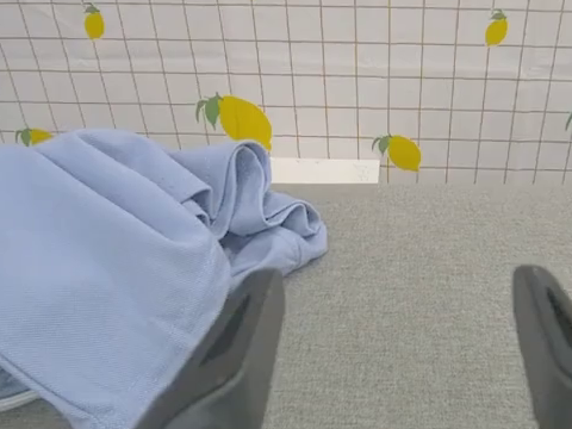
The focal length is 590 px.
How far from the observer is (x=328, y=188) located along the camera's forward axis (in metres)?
0.451

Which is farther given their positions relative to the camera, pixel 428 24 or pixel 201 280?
pixel 428 24

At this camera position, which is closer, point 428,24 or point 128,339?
point 128,339

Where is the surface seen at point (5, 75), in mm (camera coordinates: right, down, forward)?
(-438, -219, 997)

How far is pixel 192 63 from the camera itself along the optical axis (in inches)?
36.61

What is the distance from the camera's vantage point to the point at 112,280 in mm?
262

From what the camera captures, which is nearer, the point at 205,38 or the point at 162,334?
the point at 162,334

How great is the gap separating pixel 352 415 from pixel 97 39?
833mm

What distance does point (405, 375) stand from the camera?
0.262m

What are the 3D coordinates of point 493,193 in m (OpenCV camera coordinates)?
(0.155, -0.017, 0.416)

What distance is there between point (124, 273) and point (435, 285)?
162mm

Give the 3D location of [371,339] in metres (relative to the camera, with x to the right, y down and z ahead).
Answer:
(0.043, 0.062, 0.285)

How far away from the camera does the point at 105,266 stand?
26.3cm

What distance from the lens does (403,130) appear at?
0.926 metres

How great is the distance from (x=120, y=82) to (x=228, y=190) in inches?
27.85

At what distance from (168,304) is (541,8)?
75.4cm

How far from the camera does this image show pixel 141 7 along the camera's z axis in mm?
898

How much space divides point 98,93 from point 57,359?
810 millimetres

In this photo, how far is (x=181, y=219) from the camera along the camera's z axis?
27.3 centimetres

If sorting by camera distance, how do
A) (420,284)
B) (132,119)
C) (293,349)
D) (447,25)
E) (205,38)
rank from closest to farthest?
(293,349)
(420,284)
(447,25)
(205,38)
(132,119)

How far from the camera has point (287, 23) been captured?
0.872 metres

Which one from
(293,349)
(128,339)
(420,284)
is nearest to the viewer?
(128,339)

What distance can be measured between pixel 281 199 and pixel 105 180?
10.2 centimetres
